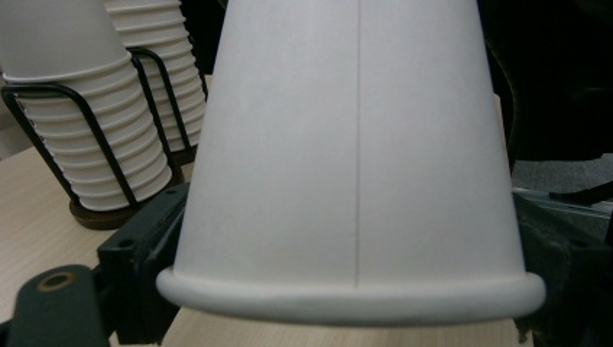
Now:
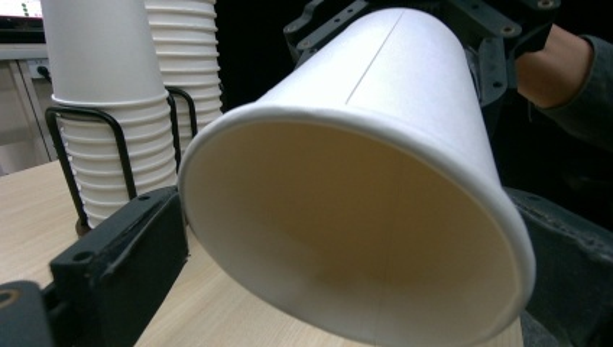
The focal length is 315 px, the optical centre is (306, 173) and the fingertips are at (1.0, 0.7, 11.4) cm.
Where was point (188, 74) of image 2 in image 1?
[150, 30]
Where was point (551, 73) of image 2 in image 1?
out of view
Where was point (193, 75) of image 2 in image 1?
[156, 31]
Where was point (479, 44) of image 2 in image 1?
out of view
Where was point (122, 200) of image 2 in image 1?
[106, 175]
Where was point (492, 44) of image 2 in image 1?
out of view
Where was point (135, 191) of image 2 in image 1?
[118, 165]
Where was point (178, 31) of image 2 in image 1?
out of view
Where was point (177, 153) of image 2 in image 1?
[156, 119]
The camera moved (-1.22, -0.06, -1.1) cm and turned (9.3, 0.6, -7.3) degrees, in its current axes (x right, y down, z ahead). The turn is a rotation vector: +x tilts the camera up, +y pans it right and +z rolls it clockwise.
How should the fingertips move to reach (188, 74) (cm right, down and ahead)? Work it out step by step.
Match in image 1: (150, 30)
Lens distortion: small
Without the rotation = (150, 30) rotated by (-9.3, -0.6, 7.3) degrees = (171, 70)
Parallax in x = 171 - 188 = -17 px
Pixels from centre = 171 - 306 = -135 px
Depth = (focal length * move right - pixels from centre * move ahead) / parallax = (315 * (-1.22) - (-135) * (-1.1)) / (-17) = (-384.3 - 148.5) / (-17) = -532.8 / (-17) = 31.3 cm
Right of the camera = (x - centre x) * depth / focal length = (188 - 306) * 31.3 / 315 = -11.7 cm
Down from the camera = (y - centre y) * depth / focal length = (74 - 173) * 31.3 / 315 = -9.8 cm
Offset = (right, down, depth) - fingertips = (-11.7, -9.8, 31.3) - (1.0, 0.7, 11.4) = (-12.7, -10.5, 19.9) cm
Is that point where the fingertips would close? no
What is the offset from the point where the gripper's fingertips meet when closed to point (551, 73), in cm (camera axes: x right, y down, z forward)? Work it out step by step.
Match in image 1: out of view, so can't triangulate
Depth ≈ 22.8 cm
Right of the camera ≈ 17.9 cm
Down from the camera ≈ -7.4 cm
Offset = (right, down, depth) - fingertips = (17.9, -7.4, 22.8) - (1.0, 0.7, 11.4) = (16.9, -8.1, 11.4) cm
Is that point where the fingertips would close? no
